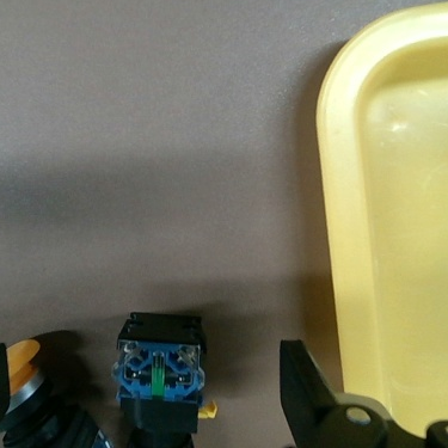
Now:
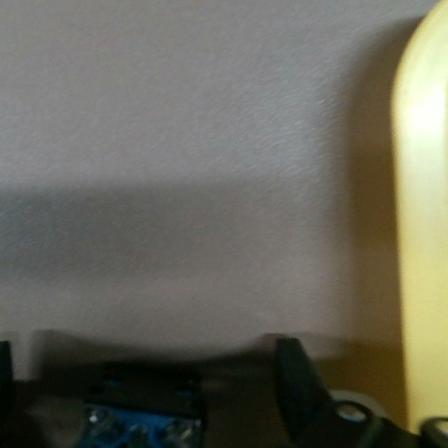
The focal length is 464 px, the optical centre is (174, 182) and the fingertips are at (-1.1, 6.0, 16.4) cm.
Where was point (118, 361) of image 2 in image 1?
[138, 310]
